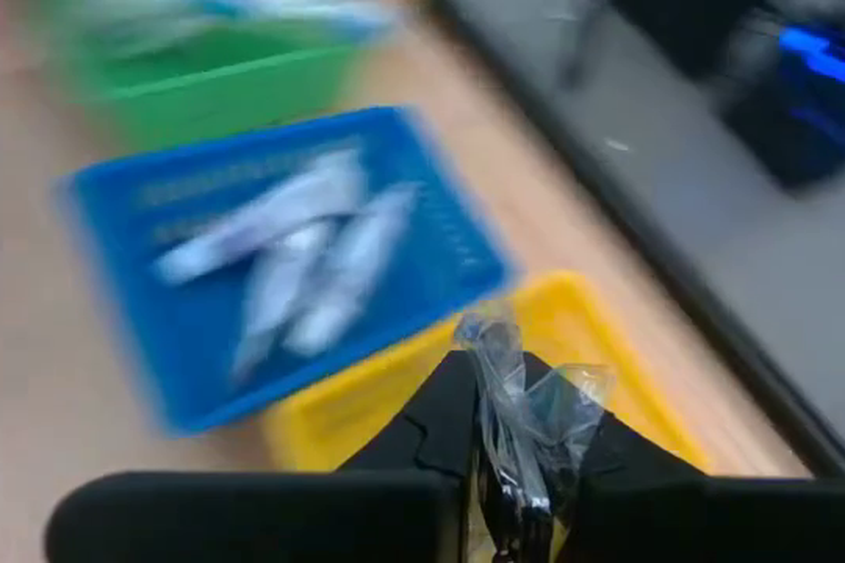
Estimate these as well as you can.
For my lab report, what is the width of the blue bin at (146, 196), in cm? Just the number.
15.0

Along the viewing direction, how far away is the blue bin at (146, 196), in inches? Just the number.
8.3

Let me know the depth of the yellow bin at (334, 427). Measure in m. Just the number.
0.219

